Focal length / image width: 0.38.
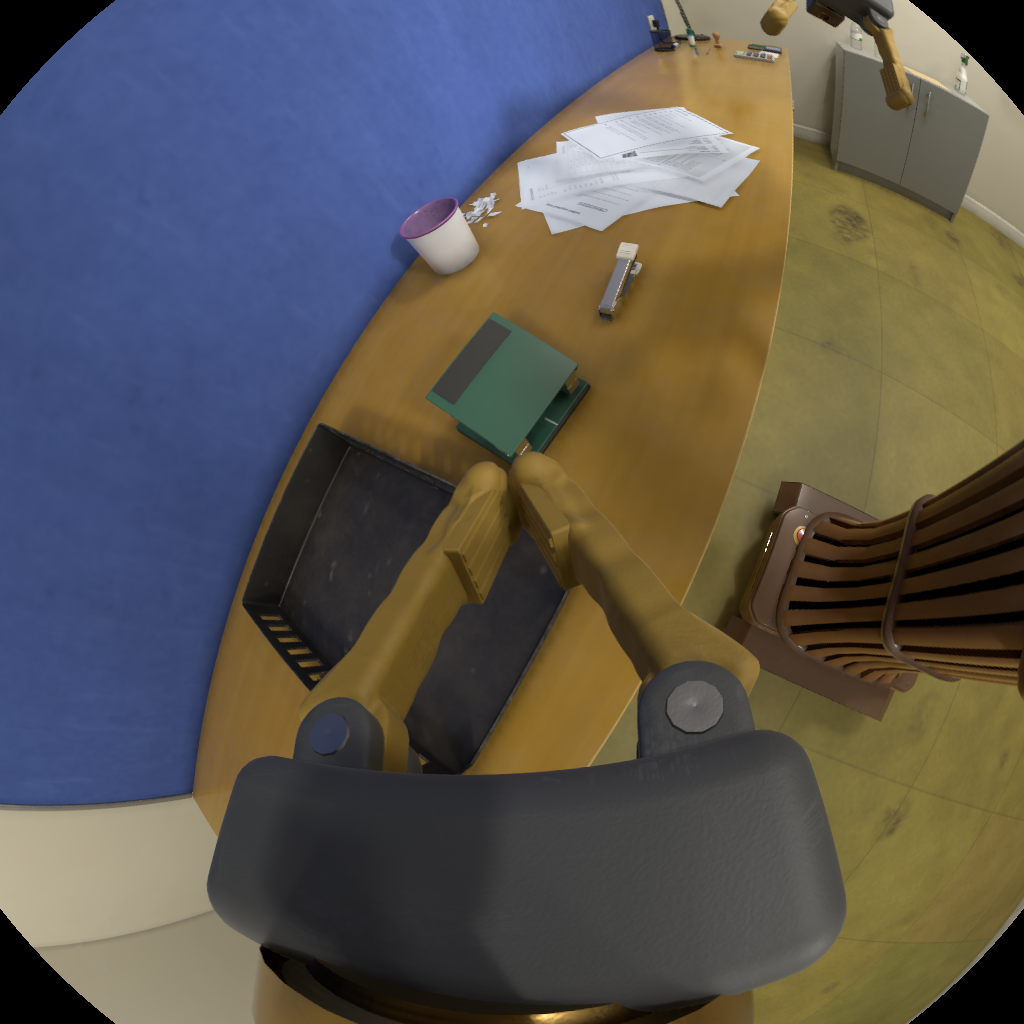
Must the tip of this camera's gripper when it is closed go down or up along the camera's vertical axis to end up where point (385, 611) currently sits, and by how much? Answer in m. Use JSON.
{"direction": "down", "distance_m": 0.031}

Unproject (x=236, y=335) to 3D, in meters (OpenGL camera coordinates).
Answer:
(-0.357, 0.229, -0.382)

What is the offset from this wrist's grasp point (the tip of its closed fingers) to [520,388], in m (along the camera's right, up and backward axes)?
(0.006, 0.104, -0.204)

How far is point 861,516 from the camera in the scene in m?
0.705

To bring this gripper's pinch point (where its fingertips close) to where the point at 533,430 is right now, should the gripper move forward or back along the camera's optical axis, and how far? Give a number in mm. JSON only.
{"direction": "forward", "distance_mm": 238}

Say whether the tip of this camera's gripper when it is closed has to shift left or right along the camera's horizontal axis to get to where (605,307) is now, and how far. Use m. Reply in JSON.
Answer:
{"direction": "right", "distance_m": 0.100}

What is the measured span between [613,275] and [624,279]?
0.043 feet

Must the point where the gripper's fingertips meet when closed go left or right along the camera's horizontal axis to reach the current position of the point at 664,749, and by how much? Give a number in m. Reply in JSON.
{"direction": "right", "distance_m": 0.020}

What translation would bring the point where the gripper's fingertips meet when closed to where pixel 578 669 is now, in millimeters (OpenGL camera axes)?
(55, -142, -176)

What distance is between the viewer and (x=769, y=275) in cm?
32.8

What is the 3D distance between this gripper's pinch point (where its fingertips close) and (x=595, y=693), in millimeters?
241

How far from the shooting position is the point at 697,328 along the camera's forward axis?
347 millimetres

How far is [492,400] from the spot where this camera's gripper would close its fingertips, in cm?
22.5

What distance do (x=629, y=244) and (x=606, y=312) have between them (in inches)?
3.81

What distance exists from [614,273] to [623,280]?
0.045ft

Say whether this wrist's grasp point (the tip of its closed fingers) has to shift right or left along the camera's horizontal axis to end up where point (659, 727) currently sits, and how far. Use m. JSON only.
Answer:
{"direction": "right", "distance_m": 0.020}

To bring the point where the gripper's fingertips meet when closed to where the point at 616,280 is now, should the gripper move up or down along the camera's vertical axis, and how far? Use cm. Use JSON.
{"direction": "up", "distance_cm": 24.9}

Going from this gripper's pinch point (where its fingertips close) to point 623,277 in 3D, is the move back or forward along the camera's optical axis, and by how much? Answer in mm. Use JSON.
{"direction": "forward", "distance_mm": 231}

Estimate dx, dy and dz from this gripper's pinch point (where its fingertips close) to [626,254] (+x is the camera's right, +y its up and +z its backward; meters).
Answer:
(0.128, 0.284, -0.227)

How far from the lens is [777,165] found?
1.163 feet
